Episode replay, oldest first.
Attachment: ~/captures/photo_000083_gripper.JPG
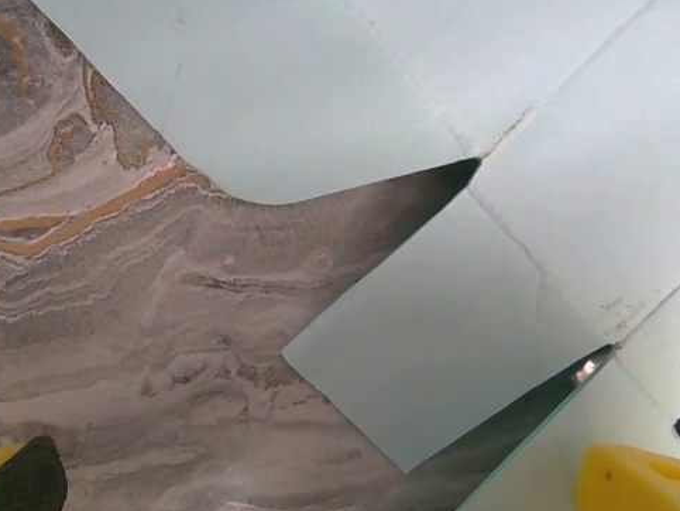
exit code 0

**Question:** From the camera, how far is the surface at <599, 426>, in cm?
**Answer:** about 10.5cm

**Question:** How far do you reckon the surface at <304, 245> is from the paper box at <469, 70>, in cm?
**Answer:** about 4.2cm

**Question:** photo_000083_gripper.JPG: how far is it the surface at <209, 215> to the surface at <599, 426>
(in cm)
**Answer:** about 8.2cm

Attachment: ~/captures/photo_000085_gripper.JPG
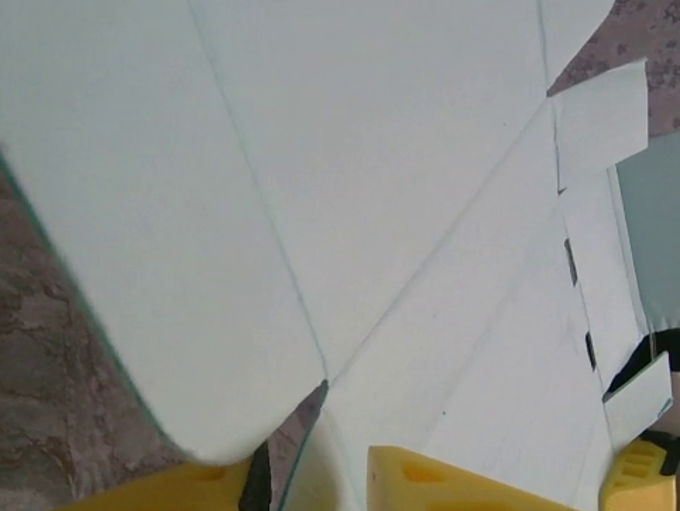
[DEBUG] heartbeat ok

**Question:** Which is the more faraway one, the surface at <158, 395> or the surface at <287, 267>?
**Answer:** the surface at <287, 267>

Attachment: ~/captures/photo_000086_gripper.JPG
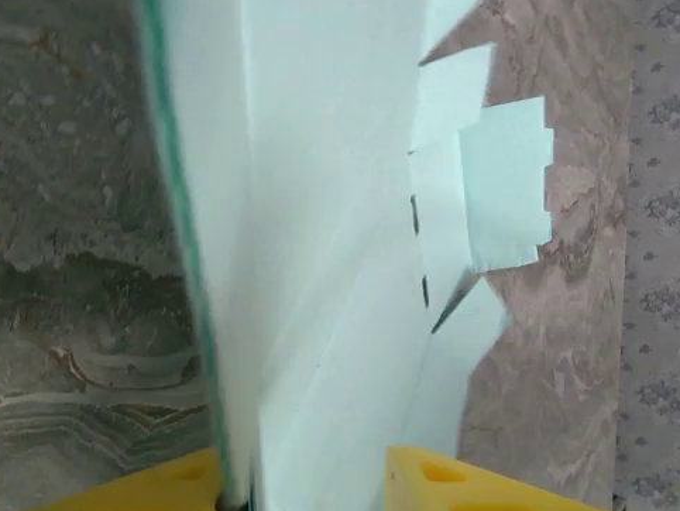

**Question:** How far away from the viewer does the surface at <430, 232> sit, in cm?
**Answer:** about 28.0cm

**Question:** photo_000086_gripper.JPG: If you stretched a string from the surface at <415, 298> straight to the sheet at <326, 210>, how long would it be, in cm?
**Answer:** about 8.0cm

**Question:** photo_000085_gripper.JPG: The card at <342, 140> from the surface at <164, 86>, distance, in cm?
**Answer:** about 4.1cm

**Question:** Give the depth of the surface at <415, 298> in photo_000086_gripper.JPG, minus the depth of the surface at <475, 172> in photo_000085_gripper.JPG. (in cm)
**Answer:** 11.7cm

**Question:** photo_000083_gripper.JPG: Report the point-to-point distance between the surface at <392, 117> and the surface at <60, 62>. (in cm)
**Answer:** about 5.9cm

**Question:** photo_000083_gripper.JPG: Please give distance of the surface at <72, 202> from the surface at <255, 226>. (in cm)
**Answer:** about 3.3cm

